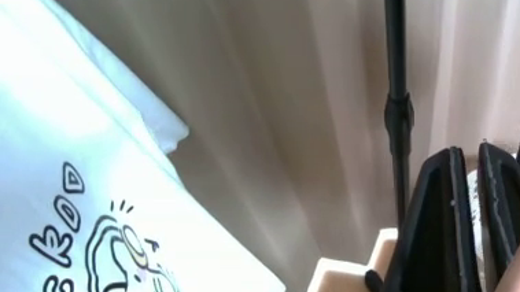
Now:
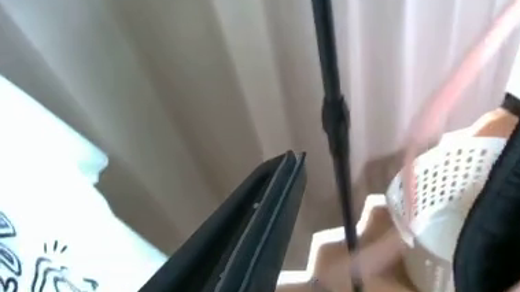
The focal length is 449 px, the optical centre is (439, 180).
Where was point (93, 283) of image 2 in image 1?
[154, 244]
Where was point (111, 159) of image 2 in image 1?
[191, 131]
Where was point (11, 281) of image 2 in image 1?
[67, 237]
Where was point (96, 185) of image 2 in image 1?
[169, 154]
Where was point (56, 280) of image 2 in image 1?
[114, 239]
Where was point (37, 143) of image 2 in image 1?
[118, 106]
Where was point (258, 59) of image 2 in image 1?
[341, 46]
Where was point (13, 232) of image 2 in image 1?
[81, 188]
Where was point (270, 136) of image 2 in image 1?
[345, 124]
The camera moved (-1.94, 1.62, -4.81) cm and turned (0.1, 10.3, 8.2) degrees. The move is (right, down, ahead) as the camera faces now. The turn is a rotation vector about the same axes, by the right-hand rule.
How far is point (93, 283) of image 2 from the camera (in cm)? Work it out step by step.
Same point in image 1: (154, 244)
Lens distortion: too large to triangulate
Depth ≈ 53.2 cm
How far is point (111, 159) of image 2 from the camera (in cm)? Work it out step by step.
Same point in image 1: (191, 131)
Lens distortion: too large to triangulate
Depth ≈ 59.8 cm
